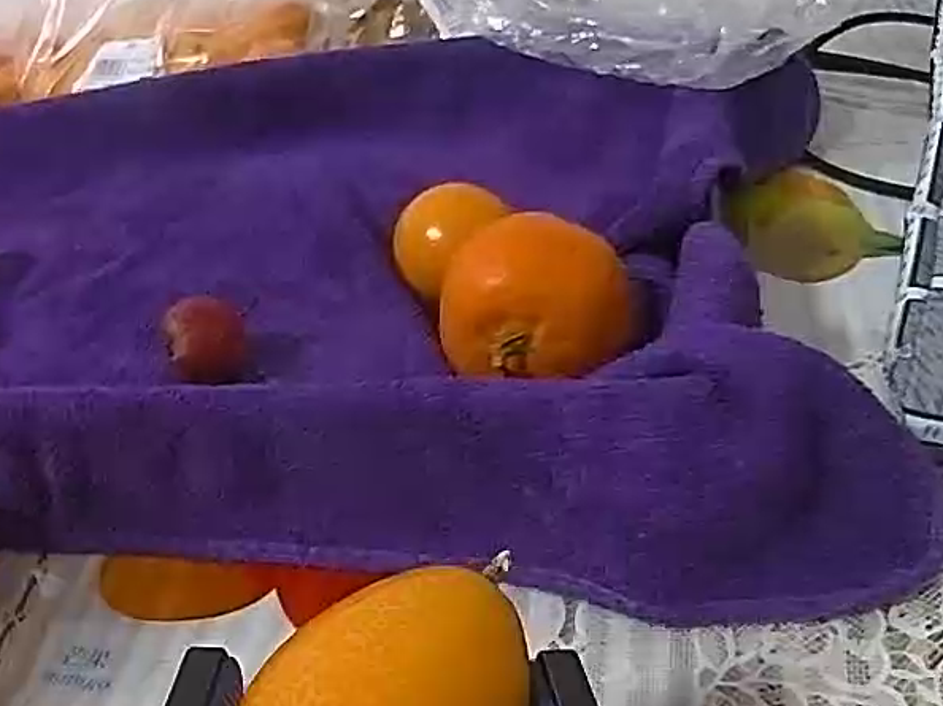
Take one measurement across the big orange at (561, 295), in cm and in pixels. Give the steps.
Physical span ≈ 4.0 cm
Opposite edges: (440, 295), (631, 295)
Apparent span = 631 − 440 = 191 px
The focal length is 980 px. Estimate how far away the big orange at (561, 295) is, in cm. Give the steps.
Depth = focal length × physical span / apparent span = 980 × 4.0 / 191 = 20.5 cm
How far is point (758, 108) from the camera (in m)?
0.270
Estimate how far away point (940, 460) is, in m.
0.174
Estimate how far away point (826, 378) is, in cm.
16.1
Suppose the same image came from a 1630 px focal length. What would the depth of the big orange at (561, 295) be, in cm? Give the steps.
Depth = focal length × physical span / apparent span = 1630 × 4.0 / 191 = 34.1 cm
